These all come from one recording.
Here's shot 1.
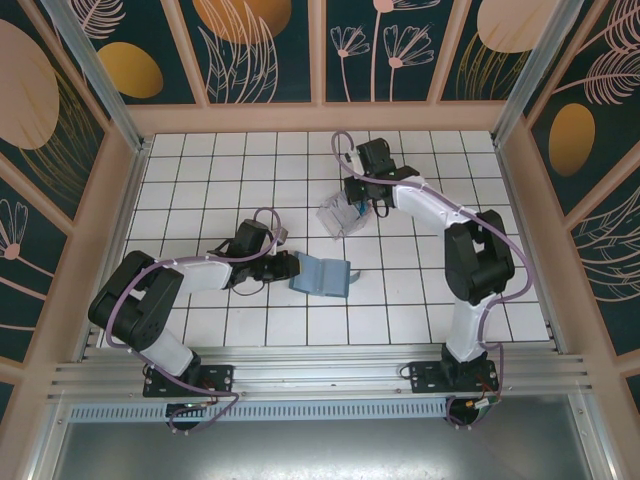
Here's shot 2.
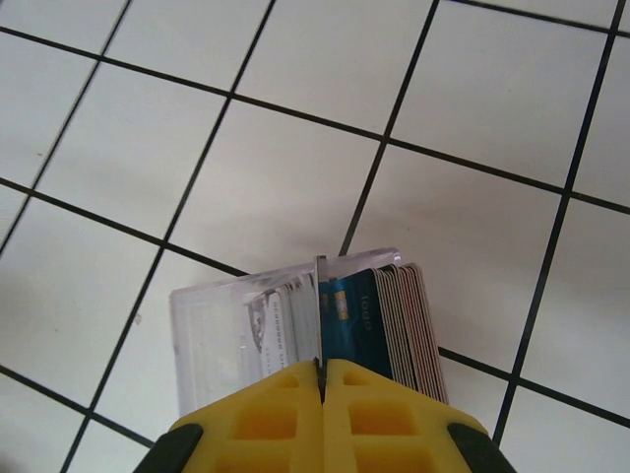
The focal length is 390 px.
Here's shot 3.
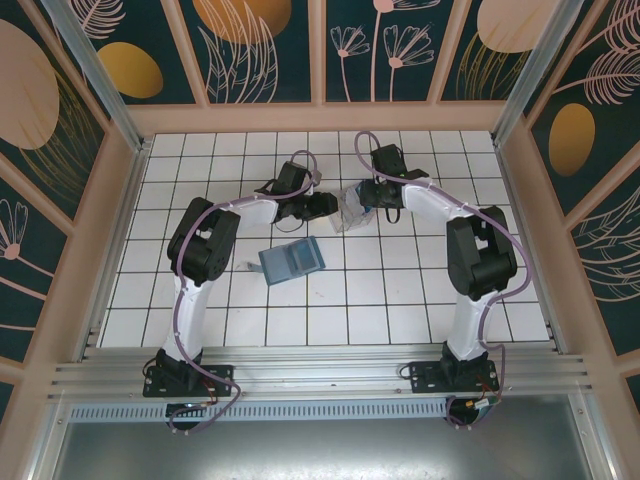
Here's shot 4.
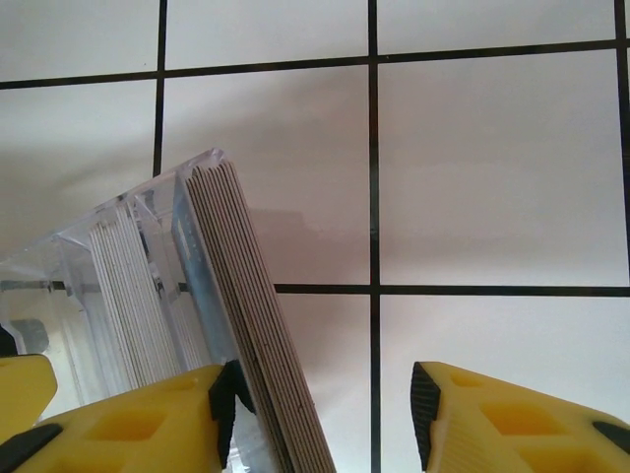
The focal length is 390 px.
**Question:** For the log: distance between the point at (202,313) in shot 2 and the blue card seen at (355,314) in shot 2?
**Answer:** 11.7 centimeters

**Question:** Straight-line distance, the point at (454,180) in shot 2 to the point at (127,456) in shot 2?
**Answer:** 22.9 centimeters

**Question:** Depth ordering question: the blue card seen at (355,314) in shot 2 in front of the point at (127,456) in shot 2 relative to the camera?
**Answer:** yes

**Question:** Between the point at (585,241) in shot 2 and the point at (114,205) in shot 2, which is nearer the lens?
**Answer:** the point at (585,241) in shot 2

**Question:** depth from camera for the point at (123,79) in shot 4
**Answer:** 18.6 centimeters

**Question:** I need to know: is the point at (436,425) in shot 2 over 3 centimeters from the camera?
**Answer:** yes

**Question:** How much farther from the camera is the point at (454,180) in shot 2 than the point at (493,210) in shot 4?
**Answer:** 5.3 centimeters

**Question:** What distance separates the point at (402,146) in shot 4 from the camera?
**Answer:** 16.6 centimeters

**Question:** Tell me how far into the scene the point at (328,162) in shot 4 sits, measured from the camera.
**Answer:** 16.9 centimeters

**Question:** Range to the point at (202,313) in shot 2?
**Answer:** 21.4 centimeters

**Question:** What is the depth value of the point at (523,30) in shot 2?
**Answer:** 22.4 centimeters

